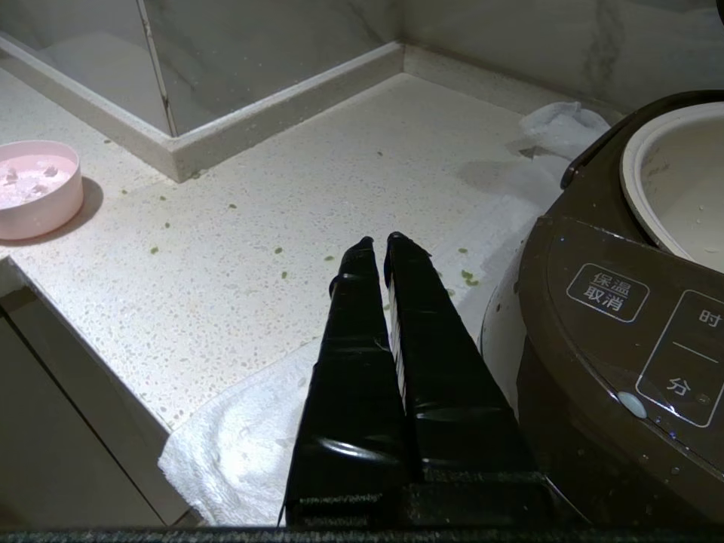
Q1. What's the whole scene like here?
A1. This looks like a kitchen corner with a speckled pale counter and grey, marble-patterned walls. Small green bits are scattered over the counter, and a crumpled white cloth or paper towel lies by its front edge. A round pink container sits on the left, while an open brown appliance with Chinese labels stands on the right.

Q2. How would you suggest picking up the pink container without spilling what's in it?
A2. Grip the rim gently, keep it level

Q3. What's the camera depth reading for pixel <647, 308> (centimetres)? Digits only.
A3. 15.3

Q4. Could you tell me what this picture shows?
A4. A black two-fingered gripper reaches over a speckled pale countertop scattered with small green bits, with a dark brown cooker and a pink container nearby.

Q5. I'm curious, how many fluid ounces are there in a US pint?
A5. There are 16 US fluid ounces in a US pint.

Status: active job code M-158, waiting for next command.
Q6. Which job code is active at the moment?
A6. M-158

